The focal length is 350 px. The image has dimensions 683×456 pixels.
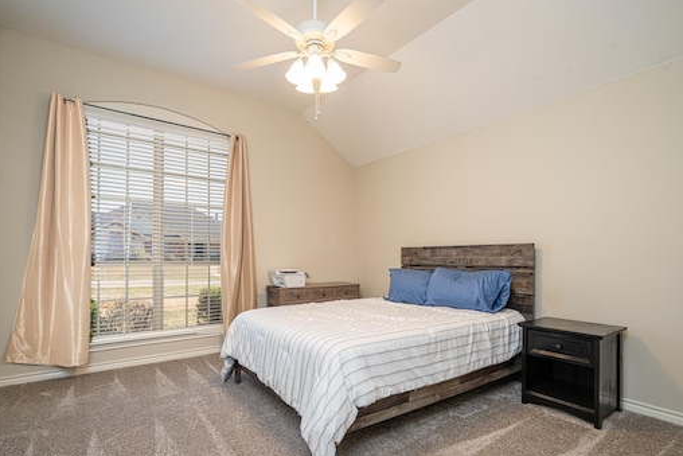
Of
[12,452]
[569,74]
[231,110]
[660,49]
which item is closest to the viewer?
[12,452]

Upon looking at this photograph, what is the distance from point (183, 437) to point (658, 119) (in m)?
3.91

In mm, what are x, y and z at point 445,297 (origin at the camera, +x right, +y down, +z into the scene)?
(1014, 684, 3293)

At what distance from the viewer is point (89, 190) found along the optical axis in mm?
3569

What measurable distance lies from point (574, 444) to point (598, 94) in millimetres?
2605

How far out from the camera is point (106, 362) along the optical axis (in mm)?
3614

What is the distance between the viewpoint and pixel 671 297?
230cm

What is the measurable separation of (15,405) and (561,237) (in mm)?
4588

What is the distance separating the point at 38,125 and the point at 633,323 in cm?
537

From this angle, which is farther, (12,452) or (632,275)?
(632,275)

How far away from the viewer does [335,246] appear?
5282mm

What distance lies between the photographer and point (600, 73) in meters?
2.73

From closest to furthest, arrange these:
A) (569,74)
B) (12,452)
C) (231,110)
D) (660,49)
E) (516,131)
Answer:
1. (12,452)
2. (660,49)
3. (569,74)
4. (516,131)
5. (231,110)

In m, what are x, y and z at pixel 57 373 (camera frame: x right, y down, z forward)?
(-2.66, 1.38, 3.37)

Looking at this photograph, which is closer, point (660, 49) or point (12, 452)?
point (12, 452)

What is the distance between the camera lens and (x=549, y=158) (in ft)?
10.2

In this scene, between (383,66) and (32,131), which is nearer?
(383,66)

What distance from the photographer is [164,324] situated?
400cm

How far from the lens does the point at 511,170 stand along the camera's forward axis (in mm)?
3393

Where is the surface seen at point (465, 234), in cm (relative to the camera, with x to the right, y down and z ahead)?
(138, 9, 380)

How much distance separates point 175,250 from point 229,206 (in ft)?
2.58

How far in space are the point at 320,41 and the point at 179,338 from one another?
3.41 m

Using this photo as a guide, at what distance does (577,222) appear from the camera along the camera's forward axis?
2.85 m
